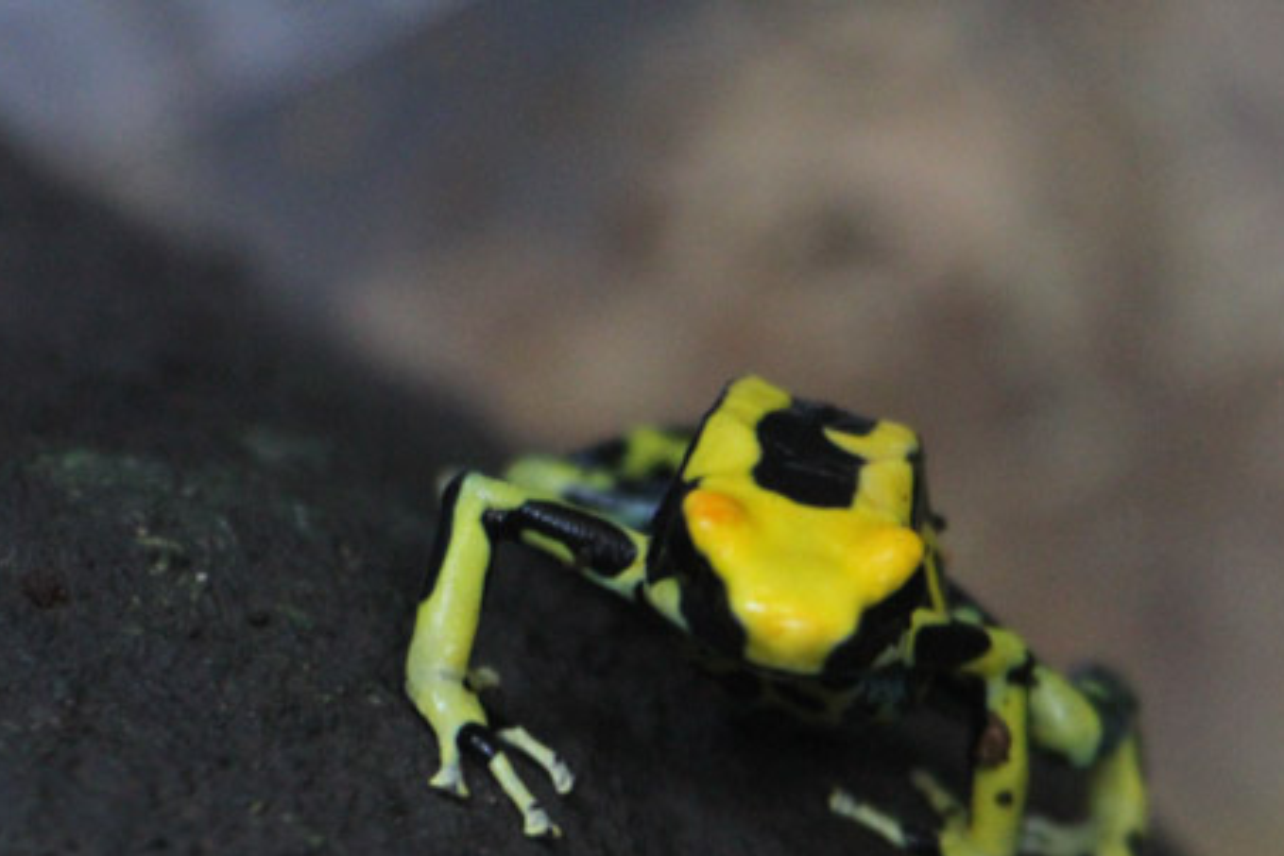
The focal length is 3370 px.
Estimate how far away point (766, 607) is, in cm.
13.6
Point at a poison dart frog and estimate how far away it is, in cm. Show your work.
Pixel: (800, 633)
Edges: (460, 474), (1146, 797)
Apparent size = √((1146 − 460)² + (797 − 474)²) = 758 px
Actual size ≈ 3.3 cm
Depth = focal length × actual size / apparent size = 3370 × 3.3 / 758 = 14.7 cm
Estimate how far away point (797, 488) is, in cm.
14.3
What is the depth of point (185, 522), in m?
0.142
